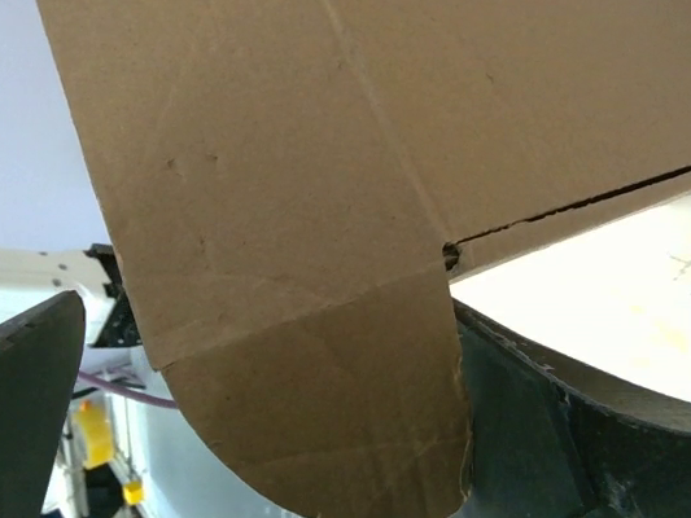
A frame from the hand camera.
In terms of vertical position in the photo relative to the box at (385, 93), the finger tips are further down.
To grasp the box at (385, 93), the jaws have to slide right.
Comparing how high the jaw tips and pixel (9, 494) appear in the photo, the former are higher.
